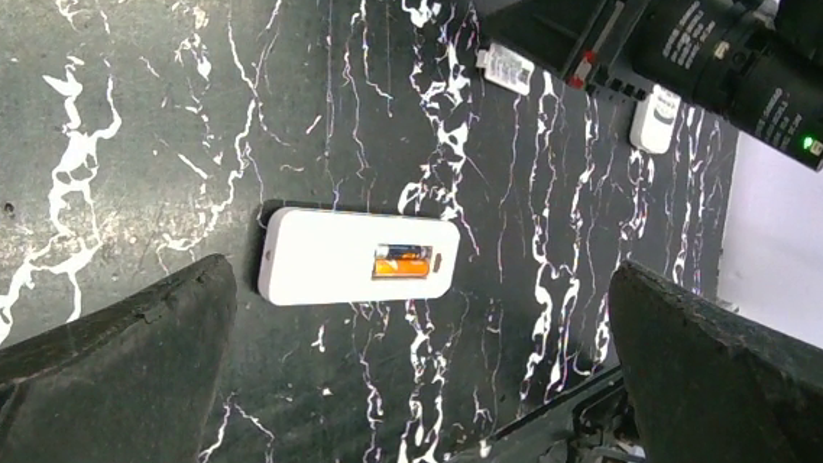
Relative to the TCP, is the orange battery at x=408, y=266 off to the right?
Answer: No.
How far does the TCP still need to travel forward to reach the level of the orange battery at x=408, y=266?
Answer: Approx. 118 millimetres.
